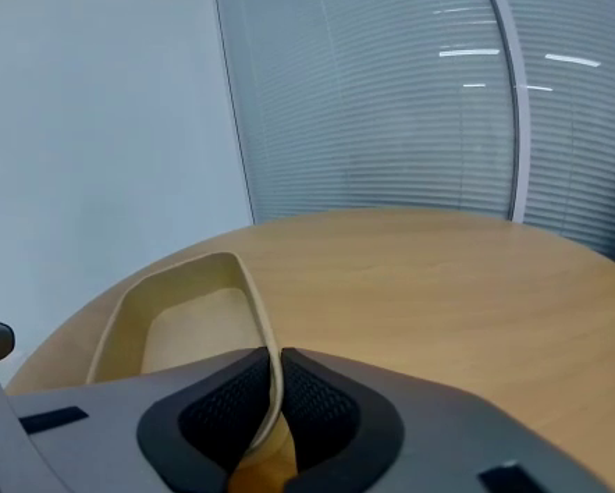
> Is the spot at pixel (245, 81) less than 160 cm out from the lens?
Yes
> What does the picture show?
A robot gripper's dark fingers are at the rim of a shallow open container on a table, with a pale wall and glass panels with blinds behind.
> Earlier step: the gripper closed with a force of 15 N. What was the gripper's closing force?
15 N
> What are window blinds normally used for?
They are used to control light and give privacy.
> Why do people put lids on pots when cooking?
A lid traps heat and steam, so food cooks faster.
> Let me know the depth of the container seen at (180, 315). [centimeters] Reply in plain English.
Roughly 15.6 cm.
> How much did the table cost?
The photo can't tell me what the table cost.
